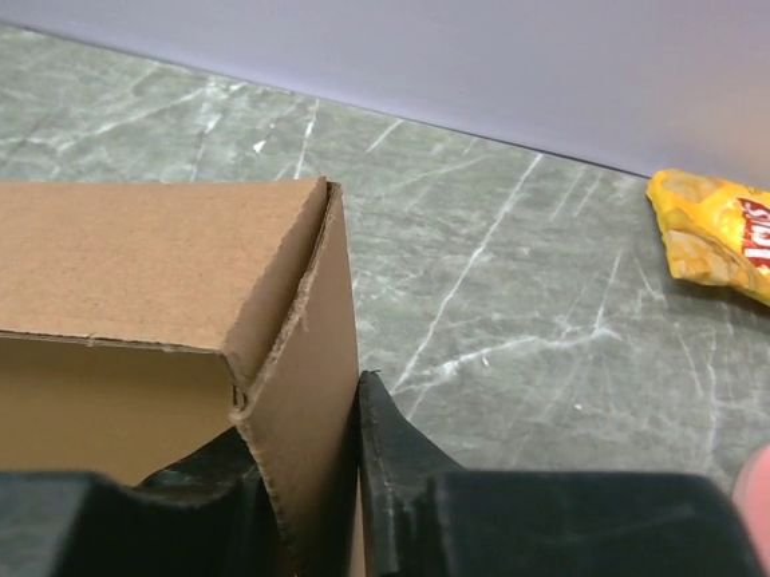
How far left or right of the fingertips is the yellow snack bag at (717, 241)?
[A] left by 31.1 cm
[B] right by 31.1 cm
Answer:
B
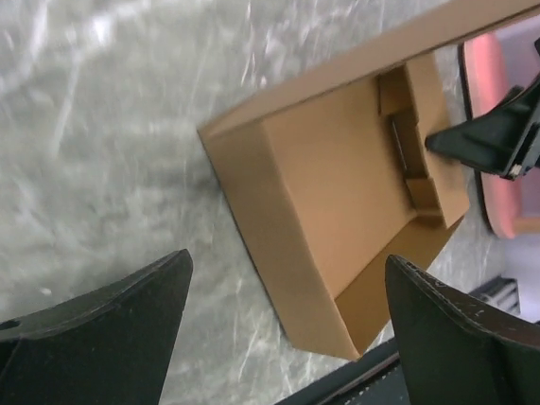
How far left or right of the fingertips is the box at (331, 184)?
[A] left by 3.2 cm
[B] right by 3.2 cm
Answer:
B
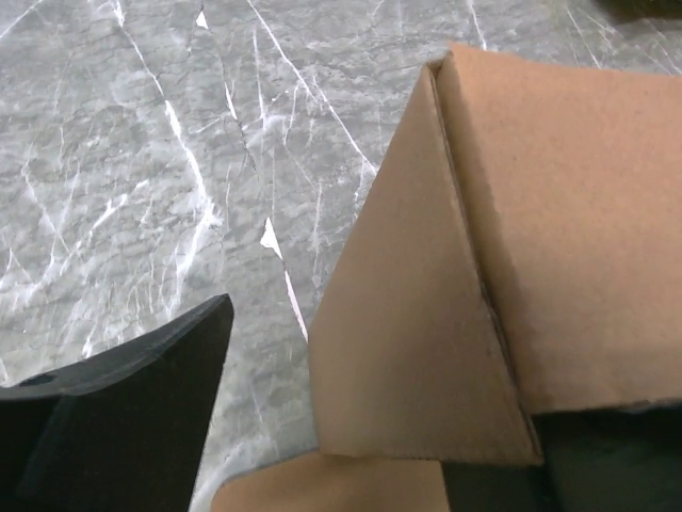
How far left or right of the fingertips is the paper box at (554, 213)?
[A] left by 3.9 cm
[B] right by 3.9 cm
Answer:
B
